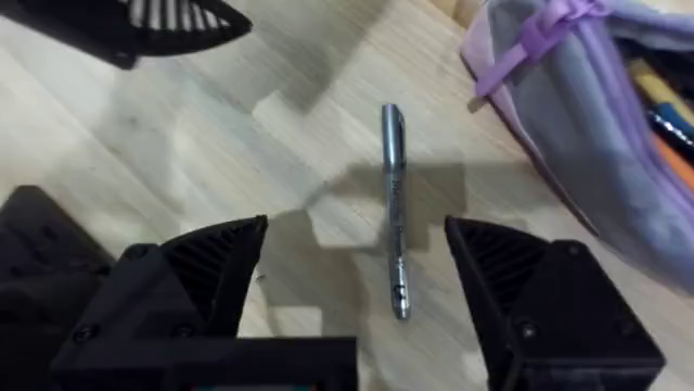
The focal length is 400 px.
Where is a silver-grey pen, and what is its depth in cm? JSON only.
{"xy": [394, 123], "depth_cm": 26.1}
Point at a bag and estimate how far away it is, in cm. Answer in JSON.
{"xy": [565, 98], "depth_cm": 18.3}
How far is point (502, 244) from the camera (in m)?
0.154
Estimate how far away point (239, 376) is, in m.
0.094
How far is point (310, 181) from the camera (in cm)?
28.0
